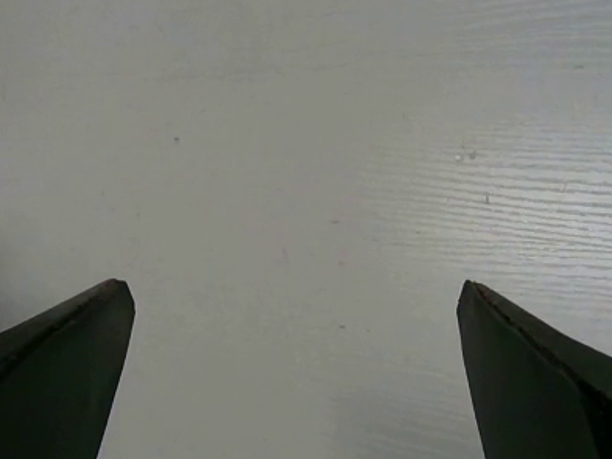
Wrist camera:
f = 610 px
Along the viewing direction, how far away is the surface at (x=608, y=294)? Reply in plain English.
Along the camera's viewing axis, the surface at (x=608, y=294) is 9.2 in out.
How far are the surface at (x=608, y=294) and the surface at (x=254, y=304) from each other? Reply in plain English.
Measured point to point, the surface at (x=608, y=294) and the surface at (x=254, y=304) are 6.8 in apart.
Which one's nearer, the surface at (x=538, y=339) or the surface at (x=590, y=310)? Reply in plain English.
In the comparison between the surface at (x=538, y=339) and the surface at (x=590, y=310), the closer to the camera is the surface at (x=538, y=339).
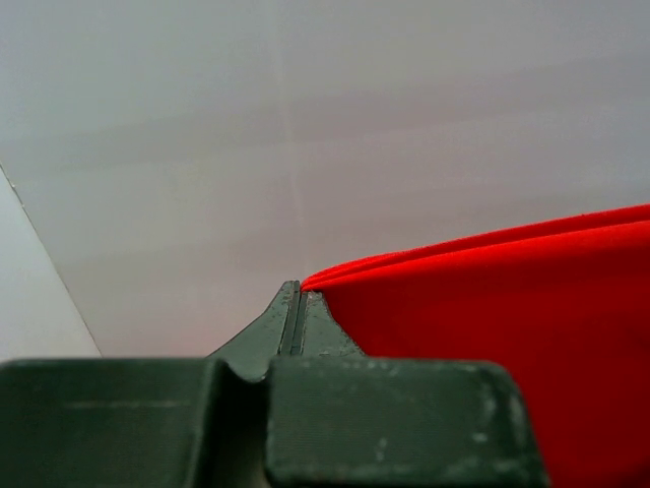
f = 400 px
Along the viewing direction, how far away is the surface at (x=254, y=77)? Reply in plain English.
Along the camera's viewing axis, the surface at (x=254, y=77) is 19.1 in out.
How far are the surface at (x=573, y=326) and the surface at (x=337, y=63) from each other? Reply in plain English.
Measured point to point, the surface at (x=573, y=326) and the surface at (x=337, y=63) are 16.5 in apart.
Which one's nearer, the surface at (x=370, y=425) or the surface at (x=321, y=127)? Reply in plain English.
In the comparison between the surface at (x=370, y=425) and the surface at (x=321, y=127), the closer to the camera is the surface at (x=370, y=425).
